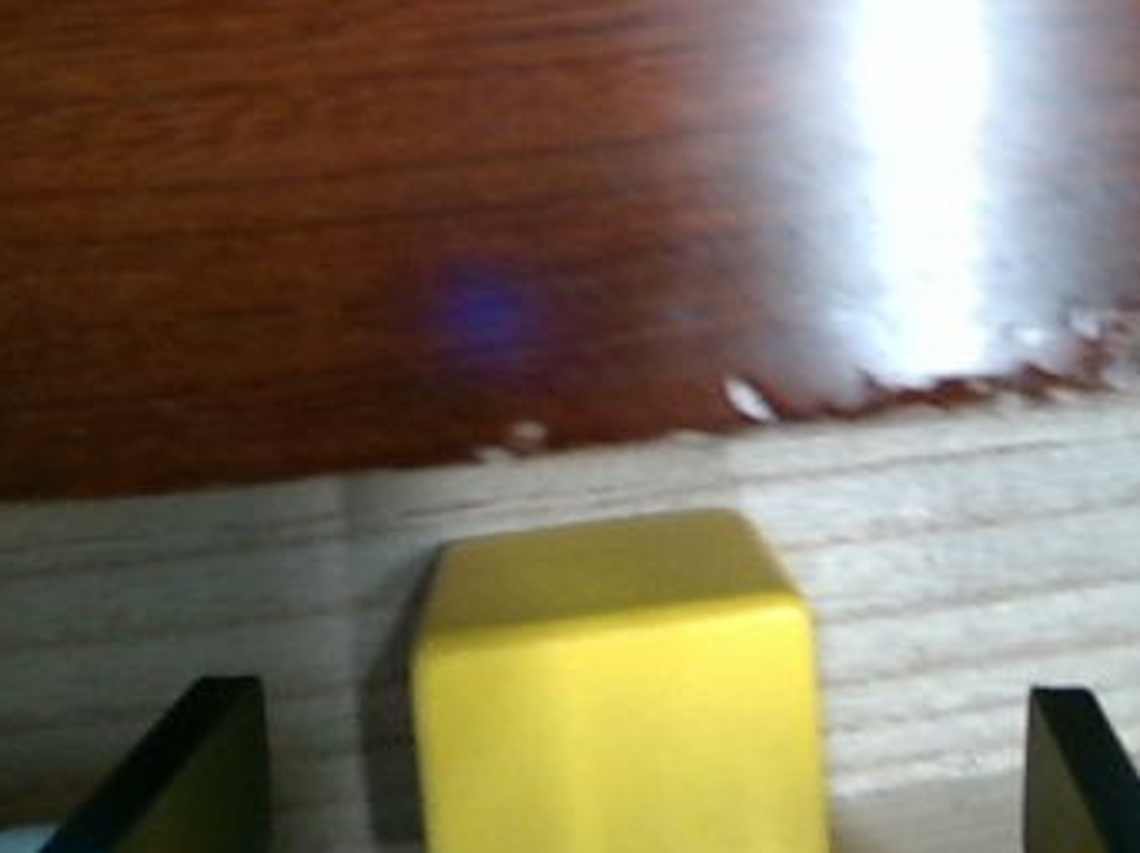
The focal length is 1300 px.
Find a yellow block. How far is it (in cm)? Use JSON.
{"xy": [620, 757], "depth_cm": 16.2}
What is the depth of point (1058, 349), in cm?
12.9
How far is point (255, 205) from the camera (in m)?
0.118
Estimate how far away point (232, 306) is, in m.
0.117
